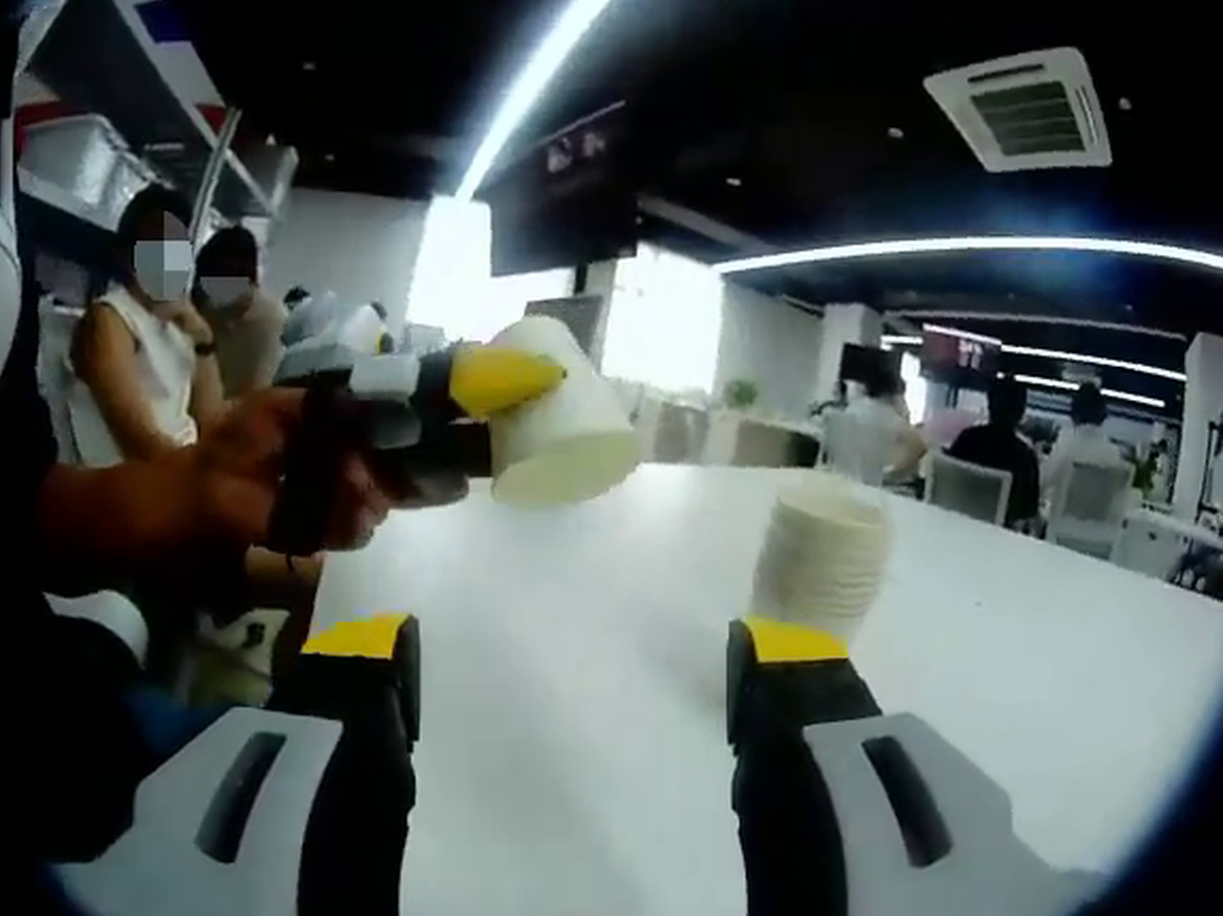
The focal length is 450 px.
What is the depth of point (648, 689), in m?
0.236
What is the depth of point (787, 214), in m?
3.808
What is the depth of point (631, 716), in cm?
20.9
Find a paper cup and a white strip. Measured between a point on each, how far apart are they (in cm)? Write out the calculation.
Paper cup: pixel (567, 446), depth ≈ 19.2 cm
White strip: pixel (510, 109), depth ≈ 241.2 cm
Offset across the image ≈ 204.0 cm
Depth offset = 241.2 - 19.2 = 222.0 cm
Distance = sqrt(offset across the image^2 + depth offset^2) = sqrt(204.0^2 + 222.0^2) = 301.5 cm
